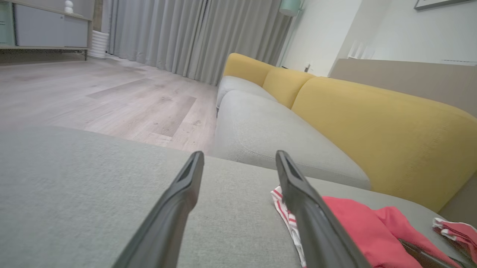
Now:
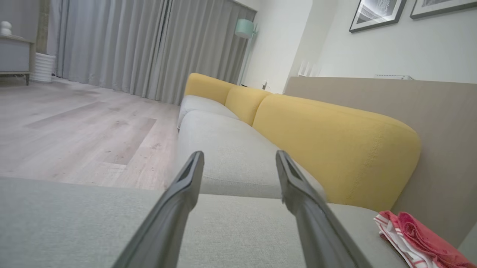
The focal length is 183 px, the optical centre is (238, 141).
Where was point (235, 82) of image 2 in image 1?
[275, 64]
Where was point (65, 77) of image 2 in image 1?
[116, 54]
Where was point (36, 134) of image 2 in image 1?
[96, 104]
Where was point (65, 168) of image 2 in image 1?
[121, 135]
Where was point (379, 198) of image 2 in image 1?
[430, 195]
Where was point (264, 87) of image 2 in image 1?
[306, 69]
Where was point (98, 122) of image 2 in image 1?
[146, 97]
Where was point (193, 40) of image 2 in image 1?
[235, 18]
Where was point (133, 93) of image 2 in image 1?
[175, 72]
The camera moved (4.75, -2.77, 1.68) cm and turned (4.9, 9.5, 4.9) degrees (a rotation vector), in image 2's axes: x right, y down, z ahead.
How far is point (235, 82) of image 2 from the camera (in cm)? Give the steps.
In image 1: (275, 64)
Lens distortion: small
Without the rotation = (275, 64) rotated by (-4.9, -9.5, -4.9) degrees = (238, 81)
Parallax in x = 238 - 235 = 3 px, too small to triangulate
Depth ≈ 359.9 cm
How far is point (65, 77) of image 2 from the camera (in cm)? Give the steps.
In image 1: (116, 54)
Lens distortion: too large to triangulate
Depth ≈ 279.7 cm
